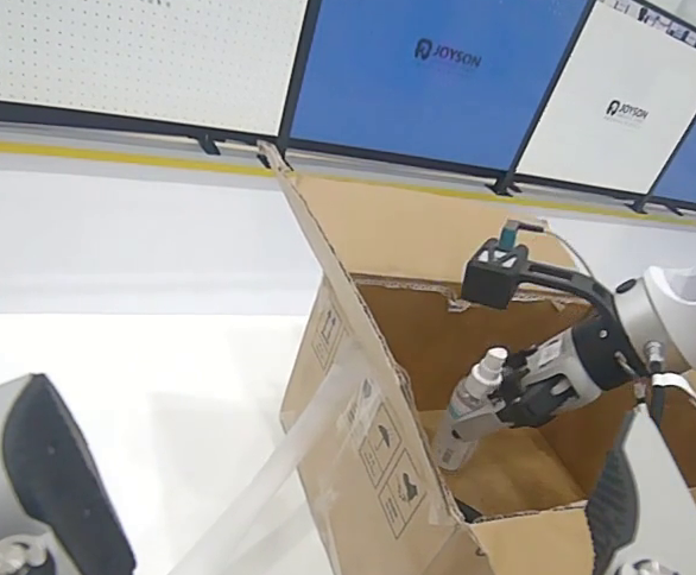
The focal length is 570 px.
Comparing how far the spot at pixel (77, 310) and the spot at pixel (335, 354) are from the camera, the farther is the spot at pixel (77, 310).
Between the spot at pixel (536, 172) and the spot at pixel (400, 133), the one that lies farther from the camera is the spot at pixel (536, 172).
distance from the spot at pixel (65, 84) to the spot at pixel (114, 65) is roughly 0.19 metres
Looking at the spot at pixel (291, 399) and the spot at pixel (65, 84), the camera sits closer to the spot at pixel (291, 399).
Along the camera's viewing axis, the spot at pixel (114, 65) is 2.27 metres out.
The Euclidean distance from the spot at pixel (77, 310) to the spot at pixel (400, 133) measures 1.94 metres.
